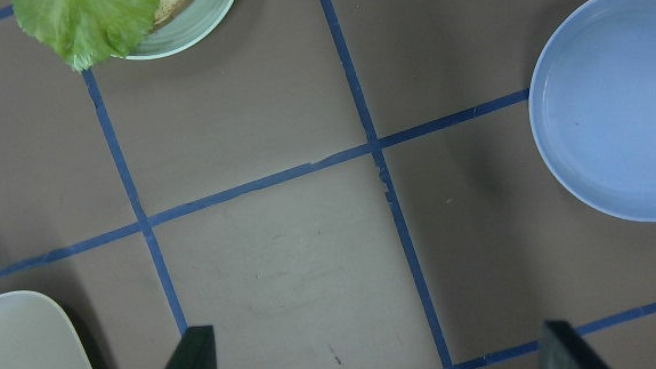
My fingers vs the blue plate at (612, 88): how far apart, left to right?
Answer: Right: 9.6 inches
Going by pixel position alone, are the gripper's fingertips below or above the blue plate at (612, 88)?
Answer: Below
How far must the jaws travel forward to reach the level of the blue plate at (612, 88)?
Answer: 13.6 inches
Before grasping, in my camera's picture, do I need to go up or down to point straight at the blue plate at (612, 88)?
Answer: Up
